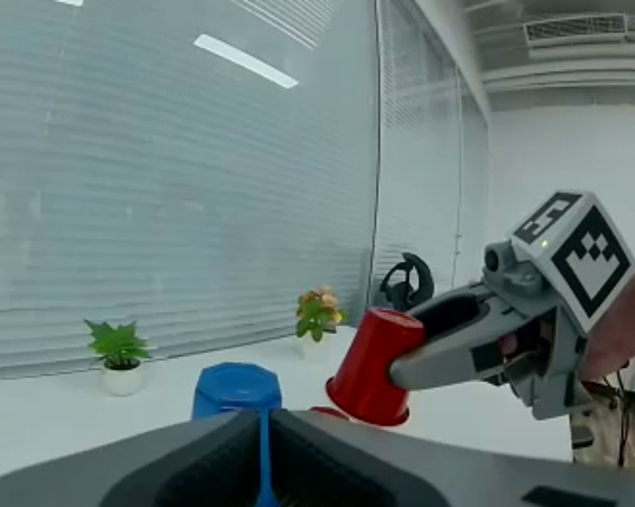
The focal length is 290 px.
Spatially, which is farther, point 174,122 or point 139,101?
point 174,122

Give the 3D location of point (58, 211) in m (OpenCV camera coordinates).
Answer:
(-0.380, -0.071, 0.328)

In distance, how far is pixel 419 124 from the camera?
1.279 m

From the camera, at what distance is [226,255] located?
22.66 inches

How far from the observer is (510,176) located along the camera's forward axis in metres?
2.699

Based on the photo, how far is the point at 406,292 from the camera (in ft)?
3.356

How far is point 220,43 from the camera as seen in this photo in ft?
1.703

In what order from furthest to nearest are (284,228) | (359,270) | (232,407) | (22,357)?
(359,270)
(284,228)
(22,357)
(232,407)

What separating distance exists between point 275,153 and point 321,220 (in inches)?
9.07

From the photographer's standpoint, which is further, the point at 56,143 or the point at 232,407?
the point at 56,143

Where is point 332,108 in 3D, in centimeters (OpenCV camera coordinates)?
(5.4, -41.7, 80.8)

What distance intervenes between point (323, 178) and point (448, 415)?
2.042 ft

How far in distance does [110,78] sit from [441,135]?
1.567 meters

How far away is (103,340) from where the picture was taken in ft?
1.002

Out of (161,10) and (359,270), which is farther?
(359,270)

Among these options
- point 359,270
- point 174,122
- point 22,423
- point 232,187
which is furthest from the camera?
point 359,270

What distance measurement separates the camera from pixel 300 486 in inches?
3.08

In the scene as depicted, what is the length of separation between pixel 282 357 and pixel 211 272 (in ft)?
0.743

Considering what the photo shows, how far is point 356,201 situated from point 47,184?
80.1 cm

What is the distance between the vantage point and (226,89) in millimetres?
542

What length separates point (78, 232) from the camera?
353 millimetres

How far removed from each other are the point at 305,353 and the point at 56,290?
464mm

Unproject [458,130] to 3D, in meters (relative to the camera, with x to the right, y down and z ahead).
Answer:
(0.931, -0.797, 1.801)
